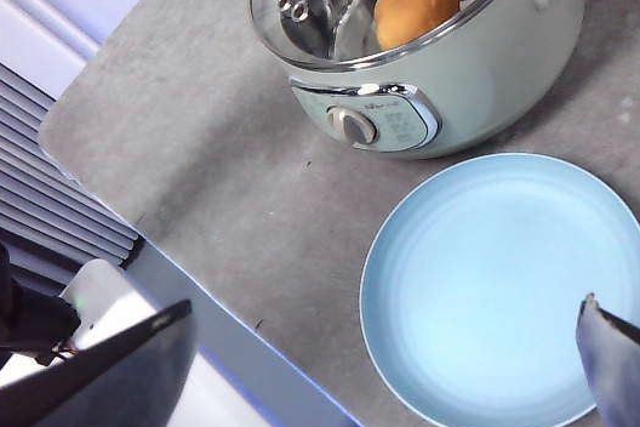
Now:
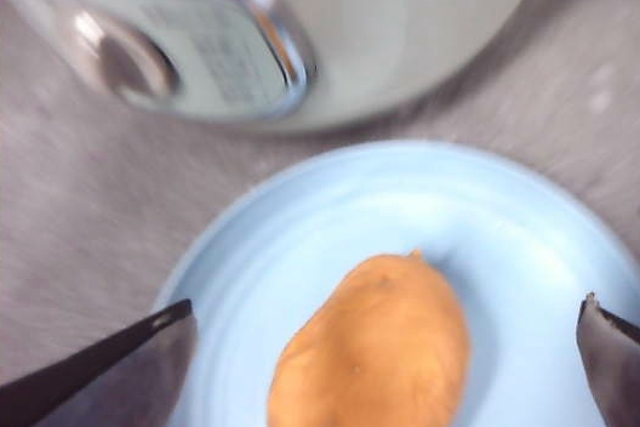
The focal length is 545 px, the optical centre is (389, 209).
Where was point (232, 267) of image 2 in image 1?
[407, 229]
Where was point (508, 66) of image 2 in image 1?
[566, 103]
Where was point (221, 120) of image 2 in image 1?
[398, 152]
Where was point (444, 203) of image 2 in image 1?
[523, 186]
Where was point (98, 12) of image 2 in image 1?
[345, 108]
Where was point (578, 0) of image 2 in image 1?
[612, 56]
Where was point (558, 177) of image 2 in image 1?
[596, 166]
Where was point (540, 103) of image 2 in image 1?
[585, 123]
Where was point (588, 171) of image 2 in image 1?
[615, 161]
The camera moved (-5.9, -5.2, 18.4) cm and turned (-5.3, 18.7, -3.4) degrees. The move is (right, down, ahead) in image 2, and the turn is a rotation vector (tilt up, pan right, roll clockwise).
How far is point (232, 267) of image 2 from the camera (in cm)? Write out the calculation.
In image 1: (407, 229)
Lens distortion: small
With the camera's turn undone = (407, 229) rotated by (5.3, -18.7, 3.4) degrees = (225, 173)
Parallax in y = 173 − 267 = -94 px
Pixels from centre = 173 − 209 = -36 px
Depth = (focal length × move down − pixels from centre × move ahead) / parallax = (545 × (-5.2) − (-36) × 18.4) / (-94) = (-2834 − (-662.4)) / (-94) = -2171.6 / (-94) = 23.1 cm
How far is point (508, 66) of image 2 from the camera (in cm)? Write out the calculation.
In image 1: (566, 103)
Lens distortion: small
With the camera's turn undone = (566, 103) rotated by (5.3, -18.7, 3.4) degrees = (391, 61)
Parallax in x = 391 − 508 = -117 px
Pixels from centre = 391 − 389 = 2 px
Depth = (focal length × move right − pixels from centre × move ahead) / parallax = (545 × (-5.9) − 2 × 18.4) / (-117) = (-3215.5 − 36.8) / (-117) = -3252.3 / (-117) = 27.8 cm
